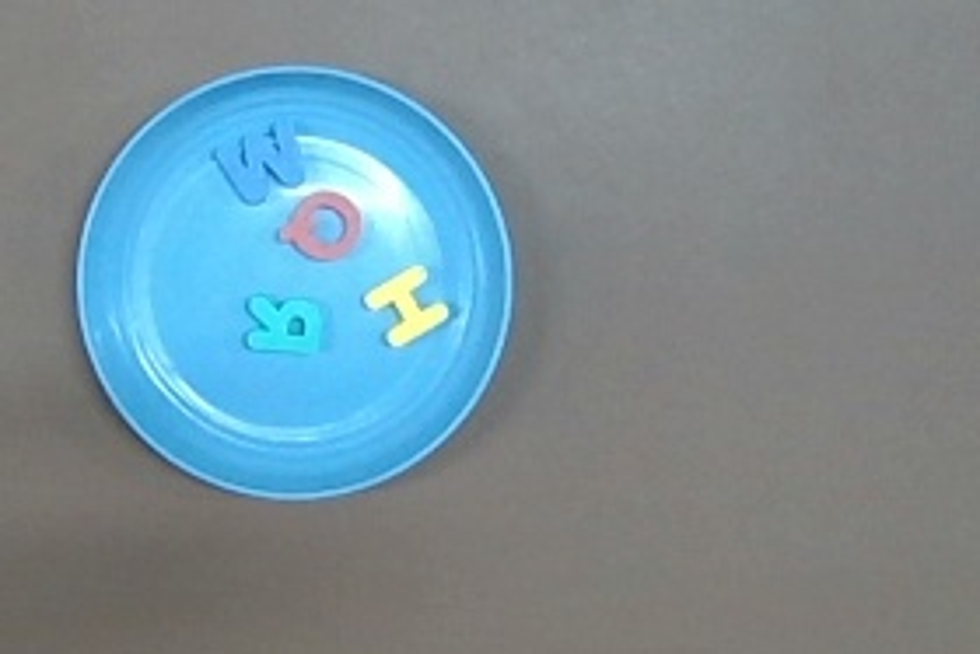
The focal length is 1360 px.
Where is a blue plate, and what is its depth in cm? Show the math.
Location: (292, 246)
Opposite edges: (78, 283), (509, 283)
Apparent span = 509 − 78 = 431 px
Actual span ≈ 19.6 cm
Depth = focal length × actual span / apparent span = 1360 × 19.6 / 431 = 61.8 cm
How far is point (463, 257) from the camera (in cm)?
63.1
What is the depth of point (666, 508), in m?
0.65
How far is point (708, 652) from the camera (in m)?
0.65
